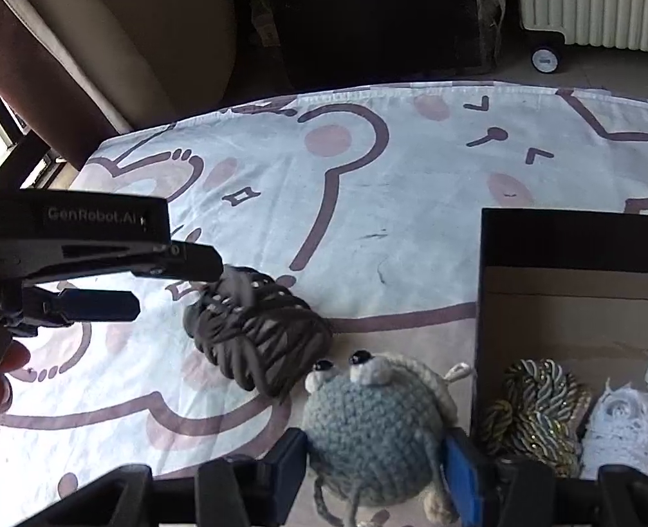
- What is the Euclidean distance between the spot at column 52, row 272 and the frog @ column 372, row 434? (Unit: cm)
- Approx. 14.1cm.
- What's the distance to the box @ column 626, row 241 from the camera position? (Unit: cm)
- Approx. 22.2cm.
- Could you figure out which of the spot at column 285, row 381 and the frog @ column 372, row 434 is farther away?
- The spot at column 285, row 381.
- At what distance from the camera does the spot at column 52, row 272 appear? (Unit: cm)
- Approx. 17.3cm.
